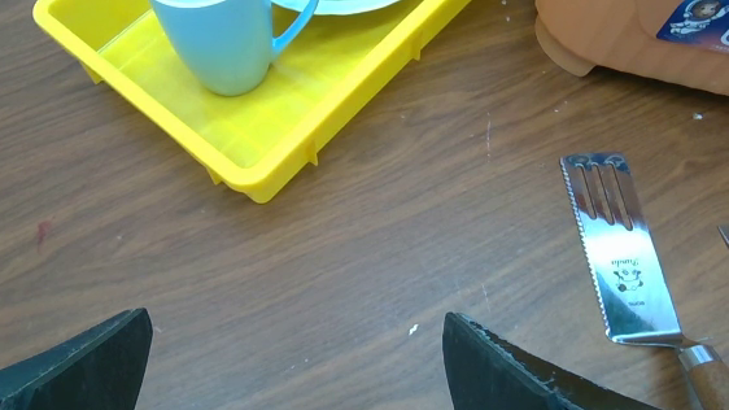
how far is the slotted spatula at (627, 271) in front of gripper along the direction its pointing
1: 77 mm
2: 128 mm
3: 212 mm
2: 128 mm
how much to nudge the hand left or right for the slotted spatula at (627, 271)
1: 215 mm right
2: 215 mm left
1: 215 mm right
